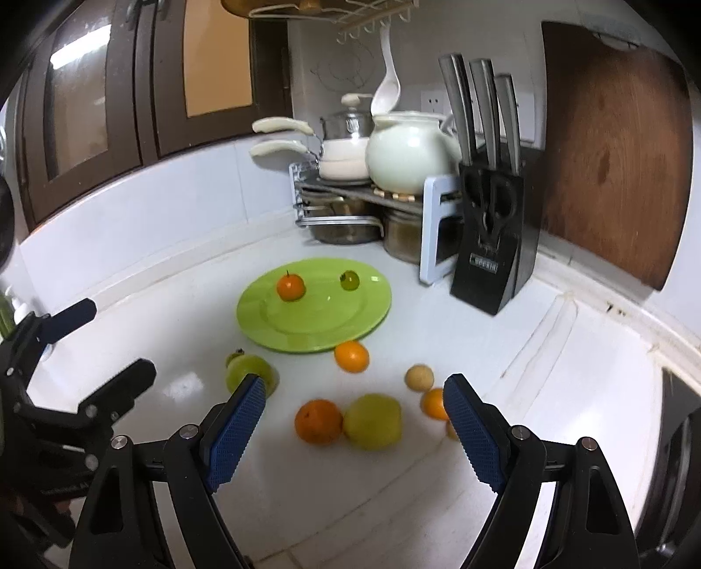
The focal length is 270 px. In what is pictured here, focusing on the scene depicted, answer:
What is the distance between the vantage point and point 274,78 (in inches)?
19.58

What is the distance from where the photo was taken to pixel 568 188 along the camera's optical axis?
297 millimetres

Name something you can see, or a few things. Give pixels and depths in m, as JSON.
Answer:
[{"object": "large yellow-green apple", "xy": [373, 421], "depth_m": 0.193}, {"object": "small tan round fruit", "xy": [419, 377], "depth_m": 0.250}, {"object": "small orange tangerine", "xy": [290, 286], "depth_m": 0.380}, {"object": "loose orange", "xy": [352, 356], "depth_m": 0.274}, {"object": "white tabletop", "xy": [570, 372], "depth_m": 0.247}, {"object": "metal pot rack", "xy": [333, 188], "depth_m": 0.480}]

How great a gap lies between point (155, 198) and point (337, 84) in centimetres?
48.2

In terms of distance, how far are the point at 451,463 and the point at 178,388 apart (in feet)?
1.006

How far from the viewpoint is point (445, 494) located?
16.8cm

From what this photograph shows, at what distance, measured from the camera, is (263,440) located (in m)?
0.219

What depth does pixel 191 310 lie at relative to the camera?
398 mm

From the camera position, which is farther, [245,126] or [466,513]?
[245,126]

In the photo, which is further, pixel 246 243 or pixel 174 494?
pixel 246 243

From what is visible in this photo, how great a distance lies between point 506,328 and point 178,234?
0.652m

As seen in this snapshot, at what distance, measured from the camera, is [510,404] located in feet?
0.758

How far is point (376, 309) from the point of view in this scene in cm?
34.9

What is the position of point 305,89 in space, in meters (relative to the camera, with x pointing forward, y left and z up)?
(0.508, 0.121, 0.519)

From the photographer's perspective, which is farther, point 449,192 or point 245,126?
point 245,126

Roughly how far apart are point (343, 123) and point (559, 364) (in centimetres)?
54.2

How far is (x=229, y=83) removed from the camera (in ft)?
1.489

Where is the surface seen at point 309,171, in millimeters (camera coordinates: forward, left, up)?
(590, 107, 309)
